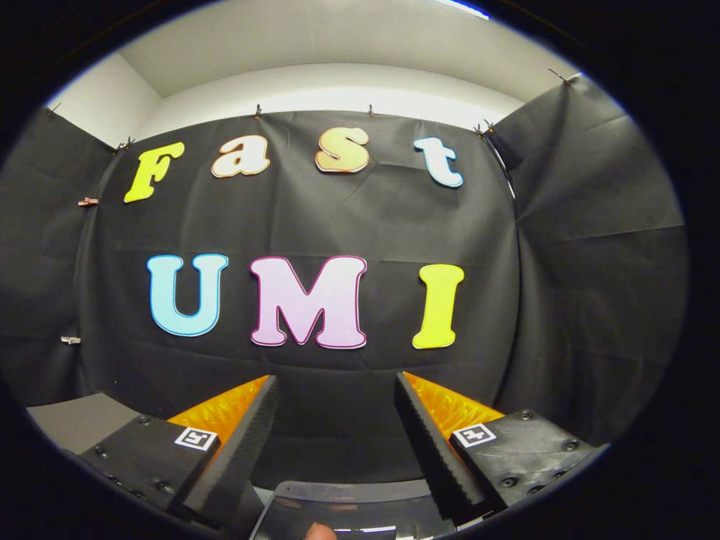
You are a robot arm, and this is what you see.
**The point at (292, 295) — depth? [cm]**
69.7 centimetres

**Looking at this photo, what's the depth of the point at (448, 282)? [cm]**
75.8 centimetres

**What's the z-distance of the point at (522, 188) from the camera? [cm]**
79.7 centimetres

